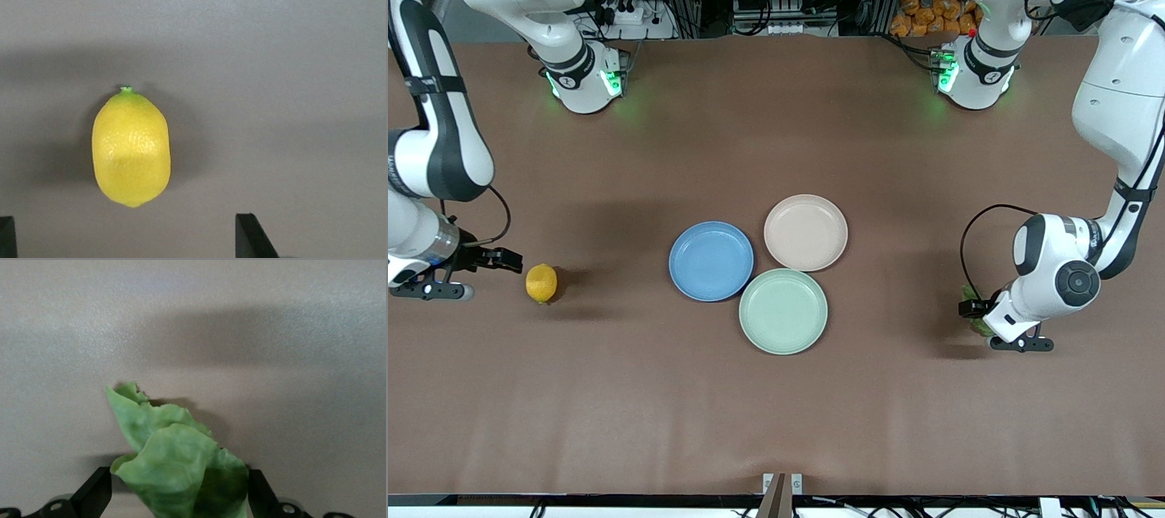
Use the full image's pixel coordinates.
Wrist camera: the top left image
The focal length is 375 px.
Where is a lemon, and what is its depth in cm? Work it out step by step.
Pixel: (131, 149)
Opposite edges: (124, 86), (136, 207)
Apparent size = sqrt((136 - 124)^2 + (207 - 86)^2) = 122 px
Physical size: about 9.4 cm
Distance from the camera = focal length * physical size / apparent size = 375 * 9.4 / 122 = 28.9 cm
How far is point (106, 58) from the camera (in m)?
0.309
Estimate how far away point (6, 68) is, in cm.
31.2
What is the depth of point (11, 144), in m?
0.324
